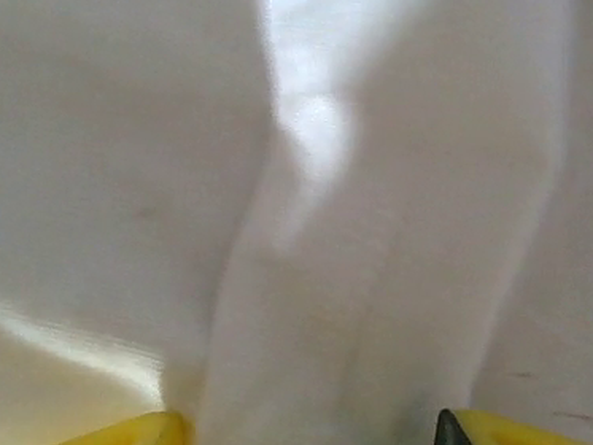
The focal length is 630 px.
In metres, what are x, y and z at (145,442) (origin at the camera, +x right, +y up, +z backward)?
(-0.019, -0.028, -0.080)

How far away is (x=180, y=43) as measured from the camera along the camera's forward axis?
0.294 feet

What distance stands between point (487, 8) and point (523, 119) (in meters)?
0.02

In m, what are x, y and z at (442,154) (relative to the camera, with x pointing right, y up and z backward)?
(0.022, 0.010, -0.095)

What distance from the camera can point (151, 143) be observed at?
0.09 m

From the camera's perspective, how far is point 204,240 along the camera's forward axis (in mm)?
95

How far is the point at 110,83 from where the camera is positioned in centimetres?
9.0

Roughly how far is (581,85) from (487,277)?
0.03 m

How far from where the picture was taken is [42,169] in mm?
92

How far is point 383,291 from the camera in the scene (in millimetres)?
97

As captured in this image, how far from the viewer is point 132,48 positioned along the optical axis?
0.293 ft

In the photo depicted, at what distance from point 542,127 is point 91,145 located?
0.07 meters

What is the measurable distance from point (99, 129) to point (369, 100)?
0.04 m

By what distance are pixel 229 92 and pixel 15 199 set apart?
0.04 m

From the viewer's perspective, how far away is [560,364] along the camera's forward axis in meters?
0.10

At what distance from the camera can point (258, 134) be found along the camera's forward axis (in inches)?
3.64

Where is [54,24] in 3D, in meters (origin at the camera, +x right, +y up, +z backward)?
(-0.034, 0.028, -0.088)
